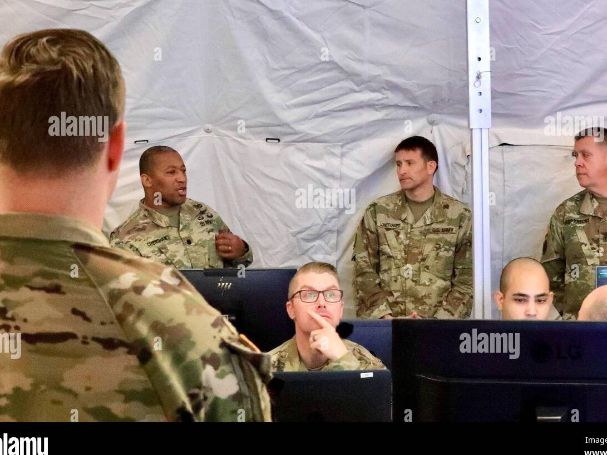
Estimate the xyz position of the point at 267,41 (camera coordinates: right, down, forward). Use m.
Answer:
(-0.17, -0.91, 4.07)

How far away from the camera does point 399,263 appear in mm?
4118

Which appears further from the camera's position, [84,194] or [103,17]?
[103,17]

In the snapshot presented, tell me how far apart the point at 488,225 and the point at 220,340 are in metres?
2.04

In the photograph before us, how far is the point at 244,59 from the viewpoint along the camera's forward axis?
4058 millimetres

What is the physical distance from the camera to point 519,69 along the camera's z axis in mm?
4100

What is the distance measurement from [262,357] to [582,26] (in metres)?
3.29

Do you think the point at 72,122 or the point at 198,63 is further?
the point at 198,63

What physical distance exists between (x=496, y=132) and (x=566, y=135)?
0.36m

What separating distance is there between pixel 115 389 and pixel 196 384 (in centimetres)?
16

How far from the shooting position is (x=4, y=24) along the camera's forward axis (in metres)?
3.94

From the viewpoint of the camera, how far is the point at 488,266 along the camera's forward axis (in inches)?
126

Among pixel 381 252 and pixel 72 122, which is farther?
pixel 381 252

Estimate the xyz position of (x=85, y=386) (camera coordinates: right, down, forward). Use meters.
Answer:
(-0.38, 0.28, 1.45)

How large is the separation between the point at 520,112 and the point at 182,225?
175 centimetres

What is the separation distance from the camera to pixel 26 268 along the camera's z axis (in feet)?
4.77

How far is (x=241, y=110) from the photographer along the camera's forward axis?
408 centimetres

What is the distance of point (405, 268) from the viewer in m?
4.11

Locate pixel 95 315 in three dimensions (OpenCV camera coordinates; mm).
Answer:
(-359, 152, 1454)

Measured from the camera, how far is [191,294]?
4.71ft

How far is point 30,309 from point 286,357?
1.26 m
